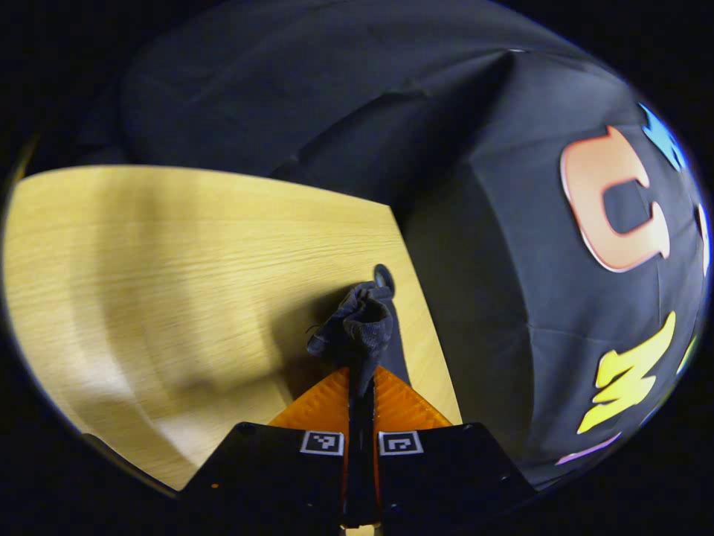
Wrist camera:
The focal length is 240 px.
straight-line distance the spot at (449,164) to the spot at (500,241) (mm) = 181
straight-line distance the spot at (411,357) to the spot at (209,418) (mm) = 291
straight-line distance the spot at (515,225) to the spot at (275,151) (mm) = 515
